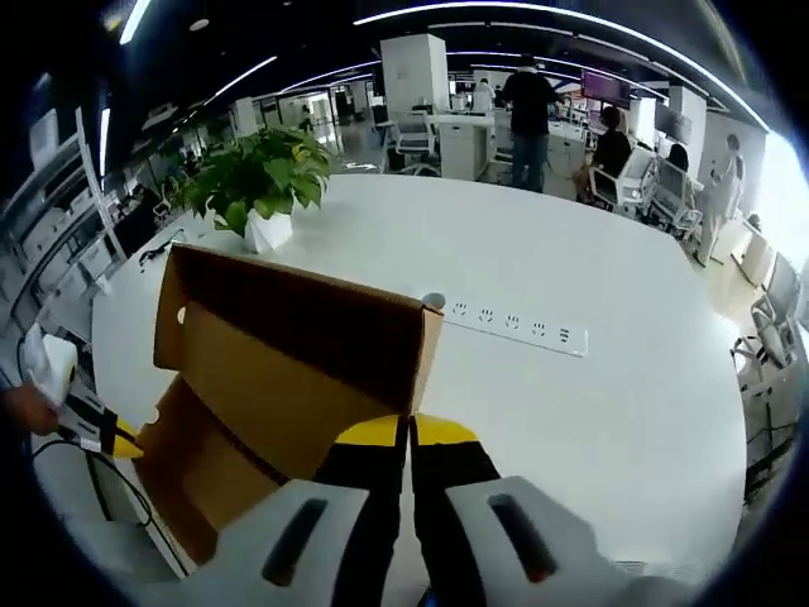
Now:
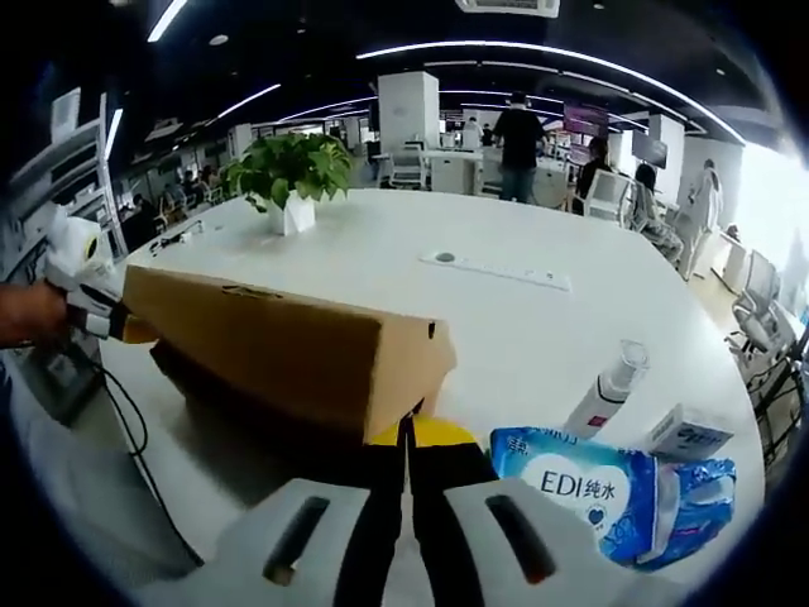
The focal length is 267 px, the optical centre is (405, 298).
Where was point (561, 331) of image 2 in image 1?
[560, 435]
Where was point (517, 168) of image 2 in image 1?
[528, 136]
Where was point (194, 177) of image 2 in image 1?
[196, 157]
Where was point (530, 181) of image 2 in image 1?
[544, 147]
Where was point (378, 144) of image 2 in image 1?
[385, 109]
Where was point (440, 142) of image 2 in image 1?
[450, 104]
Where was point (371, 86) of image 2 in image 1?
[373, 51]
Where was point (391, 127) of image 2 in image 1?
[396, 91]
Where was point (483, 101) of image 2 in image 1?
[494, 62]
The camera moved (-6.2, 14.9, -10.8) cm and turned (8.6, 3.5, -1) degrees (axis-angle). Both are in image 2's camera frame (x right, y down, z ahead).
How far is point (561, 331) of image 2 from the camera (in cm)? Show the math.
Match in image 1: (560, 435)
Lens distortion: too large to triangulate
Depth ≈ 33.1 cm
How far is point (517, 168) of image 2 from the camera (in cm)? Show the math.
Match in image 1: (528, 136)
Lens distortion: too large to triangulate
Depth ≈ 226.8 cm
